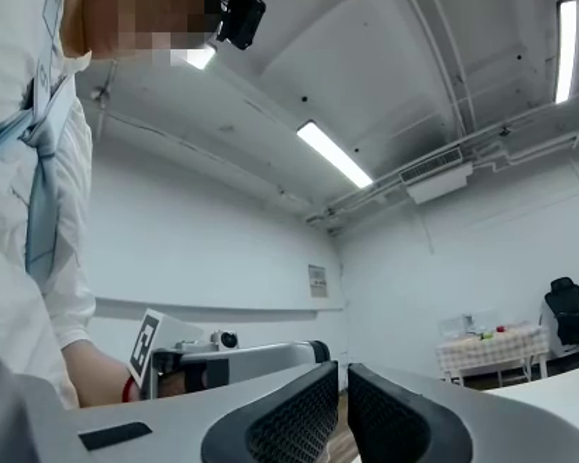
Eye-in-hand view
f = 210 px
Prompt: Let me know the depth of the spot at pixel x=158, y=299.
Response: Approx. 1.9 m.

Prompt: Is the spot at pixel x=462, y=200 less than 4.5 m from the camera? (yes/no)
Response: Yes.

Prompt: Between the spot at pixel x=452, y=369 and the spot at pixel x=254, y=79, how much farther out is the latter?
Response: Approx. 0.6 m.

Prompt: the depth at the spot at pixel x=171, y=263?
Response: Approx. 2.1 m.

Prompt: how much deeper in the frame is the spot at pixel x=530, y=183 than the spot at pixel x=520, y=380
Response: Approx. 0.7 m.

Prompt: Estimate how far the spot at pixel x=171, y=263 lies from the spot at pixel x=530, y=183 in the physical scene.
Response: Approx. 4.7 m.

